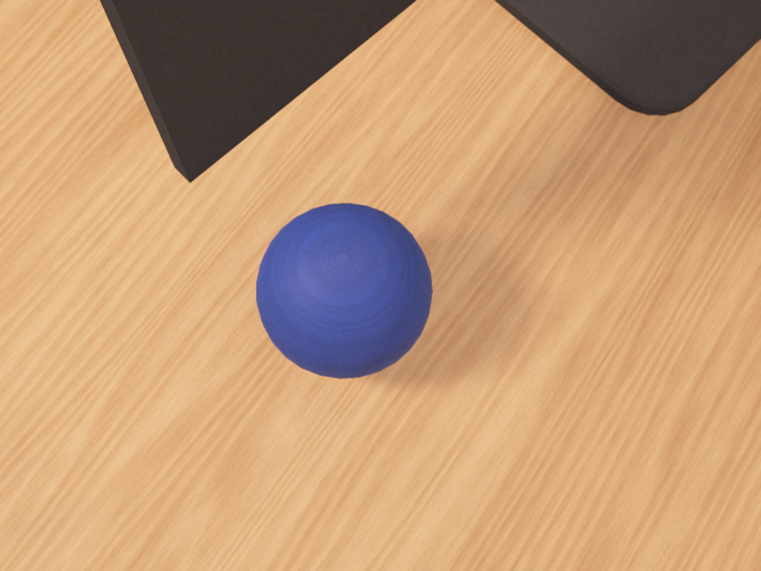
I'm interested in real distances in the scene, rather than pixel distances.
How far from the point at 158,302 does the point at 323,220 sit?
0.310ft

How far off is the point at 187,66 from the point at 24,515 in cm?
19.6

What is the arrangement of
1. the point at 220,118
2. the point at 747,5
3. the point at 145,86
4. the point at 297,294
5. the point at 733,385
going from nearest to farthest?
1. the point at 145,86
2. the point at 220,118
3. the point at 297,294
4. the point at 733,385
5. the point at 747,5

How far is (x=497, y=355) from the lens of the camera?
1.167 feet

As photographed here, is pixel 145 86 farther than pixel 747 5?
No

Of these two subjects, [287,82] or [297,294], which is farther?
[297,294]

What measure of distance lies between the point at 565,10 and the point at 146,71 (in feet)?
0.800

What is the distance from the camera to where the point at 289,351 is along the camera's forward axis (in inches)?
12.32

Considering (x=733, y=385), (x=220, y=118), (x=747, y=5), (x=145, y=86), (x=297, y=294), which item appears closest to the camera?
(x=145, y=86)

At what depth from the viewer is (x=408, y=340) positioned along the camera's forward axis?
31.4 centimetres

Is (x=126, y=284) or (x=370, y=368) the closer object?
(x=370, y=368)

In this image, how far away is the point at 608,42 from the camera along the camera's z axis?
1.301 ft

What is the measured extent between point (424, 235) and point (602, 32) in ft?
0.421

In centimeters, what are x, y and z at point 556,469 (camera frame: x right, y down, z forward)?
(6.9, 7.2, 34.0)

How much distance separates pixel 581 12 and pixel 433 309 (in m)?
0.160

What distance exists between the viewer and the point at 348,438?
1.126ft

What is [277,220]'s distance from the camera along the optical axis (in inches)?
14.75

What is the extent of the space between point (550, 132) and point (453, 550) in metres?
0.188

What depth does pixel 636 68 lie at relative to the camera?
39.2cm

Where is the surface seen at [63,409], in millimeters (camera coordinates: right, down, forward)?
(-127, 50, 345)

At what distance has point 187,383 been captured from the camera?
35.0cm

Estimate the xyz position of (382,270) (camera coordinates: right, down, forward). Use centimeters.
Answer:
(0.1, -0.5, 30.0)

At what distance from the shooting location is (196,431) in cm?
34.3
